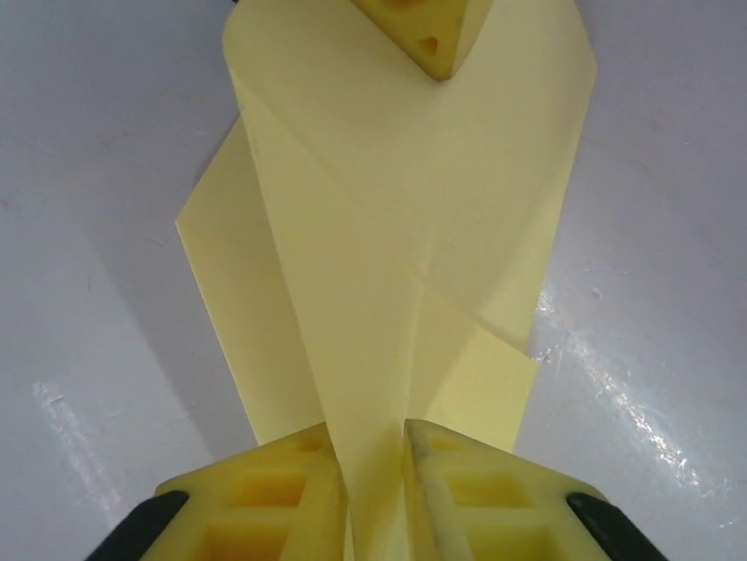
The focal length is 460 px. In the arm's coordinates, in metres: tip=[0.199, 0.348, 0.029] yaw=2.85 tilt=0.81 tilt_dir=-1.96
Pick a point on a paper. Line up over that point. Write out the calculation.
Paper: pixel (384, 233)
Spot straight below the gripper: (376, 444)
Error right in the picture ≈ 0.003 m
Error up in the picture ≈ 0.054 m
Picture right, in the arm's axes = (cos(yaw), sin(yaw)) = (cos(2.85), sin(2.85)) = (-0.958, 0.287)
Picture up, in the arm's axes = (-sin(yaw), cos(yaw)) = (-0.287, -0.958)
Move = error right * picture right + error up * picture up = 0.003 * (-0.958, 0.287) + 0.054 * (-0.287, -0.958) = (-0.018, -0.051) m
Goal = tip + move = (0.199, 0.348) + (-0.018, -0.051) = (0.181, 0.297) m
Length of the move = sqrt((-0.018)^2 + (-0.051)^2) = 0.054 m
Lined up already (within 0.02 m)? 0.054 >= 0.02, so no
